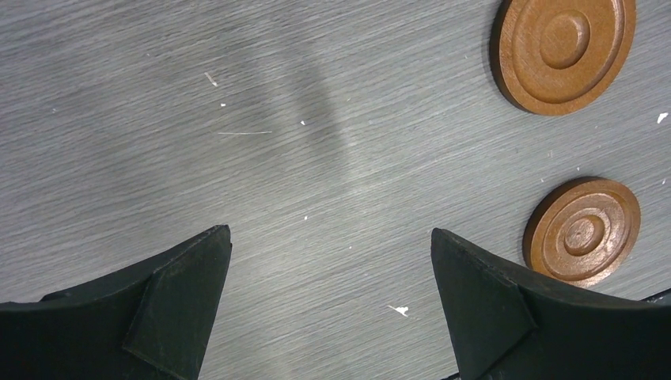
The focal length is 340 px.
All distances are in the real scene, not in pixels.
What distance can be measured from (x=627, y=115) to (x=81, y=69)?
0.415m

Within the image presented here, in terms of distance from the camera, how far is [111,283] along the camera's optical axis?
3.32 inches

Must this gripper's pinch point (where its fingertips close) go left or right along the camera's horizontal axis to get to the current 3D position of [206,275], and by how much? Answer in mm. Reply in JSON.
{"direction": "left", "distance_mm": 43}

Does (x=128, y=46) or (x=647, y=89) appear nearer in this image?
(x=128, y=46)

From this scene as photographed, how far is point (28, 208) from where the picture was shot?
0.233m

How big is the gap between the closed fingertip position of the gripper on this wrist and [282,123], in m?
0.121

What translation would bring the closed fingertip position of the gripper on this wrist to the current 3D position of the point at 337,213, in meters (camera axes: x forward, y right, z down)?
(0.122, 0.004, -0.001)

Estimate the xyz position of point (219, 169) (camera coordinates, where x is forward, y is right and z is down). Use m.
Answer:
(0.246, -0.083, -0.016)

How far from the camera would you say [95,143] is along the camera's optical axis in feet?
0.747

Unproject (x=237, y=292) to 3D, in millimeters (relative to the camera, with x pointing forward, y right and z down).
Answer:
(279, -80, 82)

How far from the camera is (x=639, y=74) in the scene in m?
0.276

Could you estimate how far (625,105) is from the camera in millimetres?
283

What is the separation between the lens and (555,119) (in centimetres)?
27.7

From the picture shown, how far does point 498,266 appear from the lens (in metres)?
0.097

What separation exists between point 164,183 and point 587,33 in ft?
1.079

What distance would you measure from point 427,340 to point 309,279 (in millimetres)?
136

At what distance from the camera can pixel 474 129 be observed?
0.268 meters

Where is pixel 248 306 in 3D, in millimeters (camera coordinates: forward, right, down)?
(284, -73, 95)

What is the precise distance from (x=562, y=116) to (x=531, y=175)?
52mm

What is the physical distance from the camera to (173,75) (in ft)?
0.731

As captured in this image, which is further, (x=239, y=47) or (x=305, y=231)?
(x=305, y=231)

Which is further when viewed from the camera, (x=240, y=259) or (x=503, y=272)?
(x=240, y=259)

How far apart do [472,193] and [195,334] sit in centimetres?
24.1

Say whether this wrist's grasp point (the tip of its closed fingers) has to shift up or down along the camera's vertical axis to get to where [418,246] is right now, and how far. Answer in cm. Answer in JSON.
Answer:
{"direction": "down", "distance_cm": 2.9}

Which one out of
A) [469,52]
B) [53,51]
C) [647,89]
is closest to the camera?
[53,51]

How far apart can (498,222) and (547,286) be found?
9.26 inches

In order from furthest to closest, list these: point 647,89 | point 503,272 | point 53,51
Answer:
point 647,89 → point 53,51 → point 503,272
